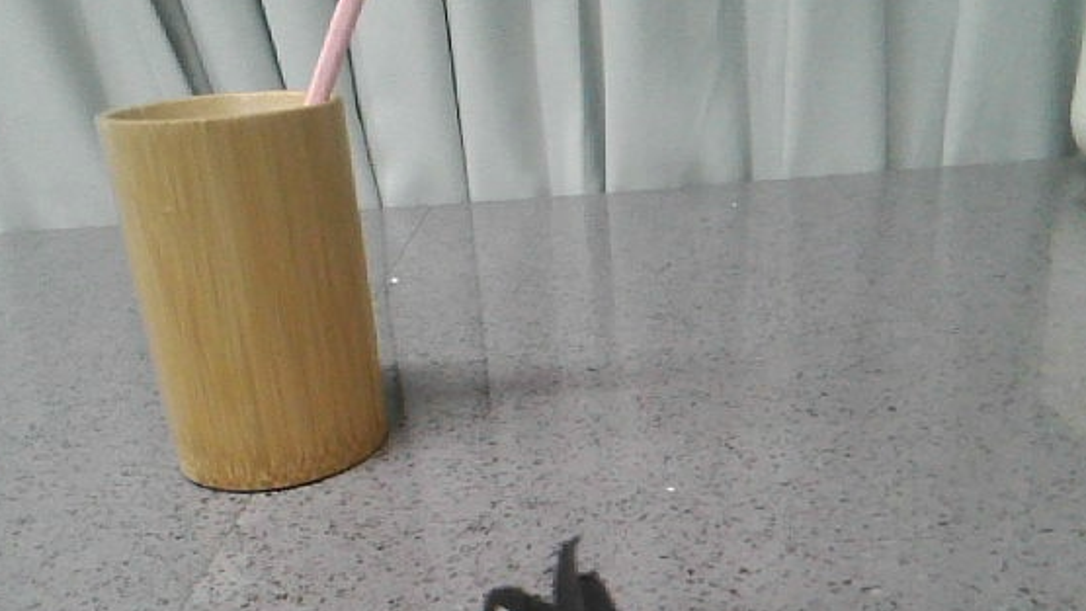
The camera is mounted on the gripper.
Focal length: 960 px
The width across the tall tan bamboo cylinder holder works out to 8cm.
Tip to tip, the tall tan bamboo cylinder holder measures about 15cm.
The camera is separated from the thin pale pink chopstick by 32cm.
